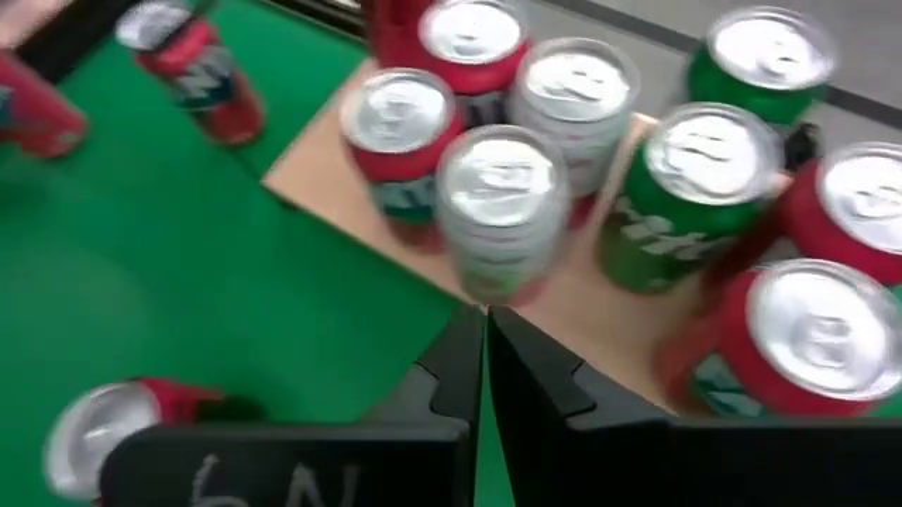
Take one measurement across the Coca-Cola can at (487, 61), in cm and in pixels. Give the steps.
True size ≈ 5.3 cm
Edges: (426, 68), (524, 57)
Size in pixels = sqrt((524 - 426)^2 + (68 - 57)^2) = 99 px
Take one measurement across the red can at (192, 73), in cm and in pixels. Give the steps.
True size ≈ 5.4 cm
Edges: (173, 92), (222, 45)
Size in pixels = sqrt((222 - 173)^2 + (92 - 45)^2) = 68 px
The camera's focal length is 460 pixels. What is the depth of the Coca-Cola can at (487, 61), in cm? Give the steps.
Distance from the camera = focal length * true size / size in pixels = 460 * 5.3 / 99 = 24.6 cm
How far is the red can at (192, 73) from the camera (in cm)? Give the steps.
Distance from the camera = focal length * true size / size in pixels = 460 * 5.4 / 68 = 36.5 cm
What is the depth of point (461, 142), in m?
0.22
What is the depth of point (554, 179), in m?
0.21
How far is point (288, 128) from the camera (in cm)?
44.5
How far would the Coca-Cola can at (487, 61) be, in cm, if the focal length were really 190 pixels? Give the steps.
Distance from the camera = focal length * true size / size in pixels = 190 * 5.3 / 99 = 10.2 cm
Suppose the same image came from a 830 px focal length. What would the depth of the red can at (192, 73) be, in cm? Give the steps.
Distance from the camera = focal length * true size / size in pixels = 830 * 5.4 / 68 = 65.9 cm
